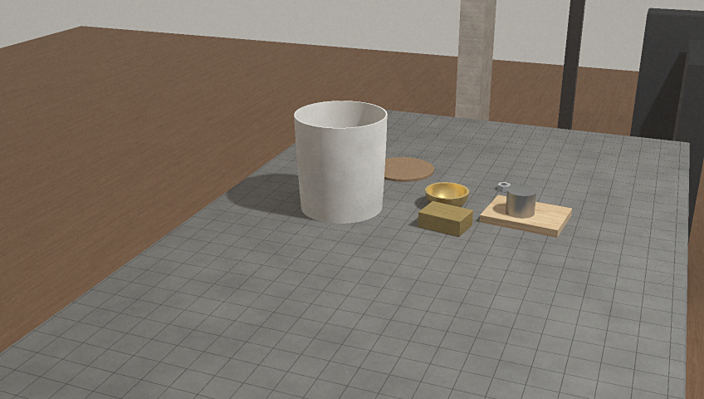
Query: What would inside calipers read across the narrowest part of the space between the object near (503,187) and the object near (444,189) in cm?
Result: 6.5
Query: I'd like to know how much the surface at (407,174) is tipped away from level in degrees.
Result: 1
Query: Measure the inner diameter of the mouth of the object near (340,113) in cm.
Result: 11.4
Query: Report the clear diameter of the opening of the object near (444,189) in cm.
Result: 5.0
